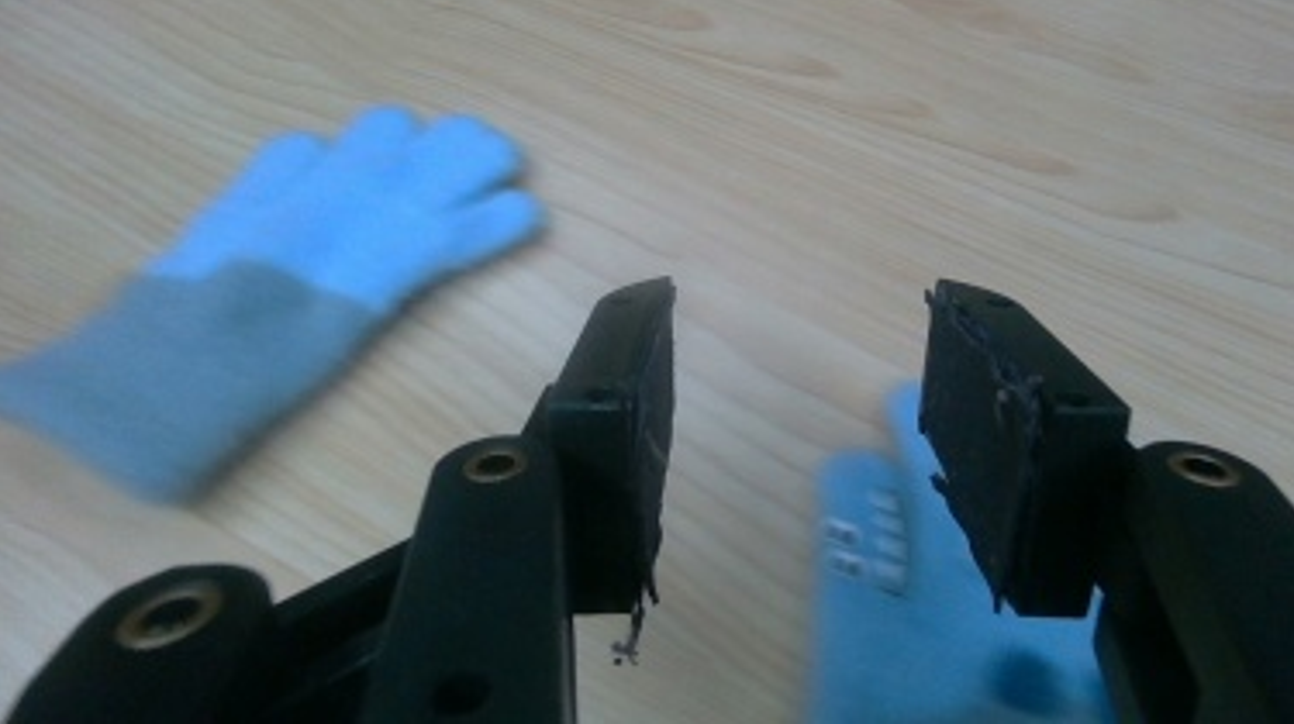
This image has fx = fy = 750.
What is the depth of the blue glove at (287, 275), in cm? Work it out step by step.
Physical size ≈ 12.8 cm
Endpoints: (64, 447), (482, 125)
Size in the image = √((482 - 64)² + (447 - 125)²) = 528 px
Distance from the camera = focal length · physical size / size in the image = 750 · 12.8 / 528 = 18.2 cm
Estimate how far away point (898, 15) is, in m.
0.275
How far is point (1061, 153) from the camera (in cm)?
23.9
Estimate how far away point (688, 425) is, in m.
0.186
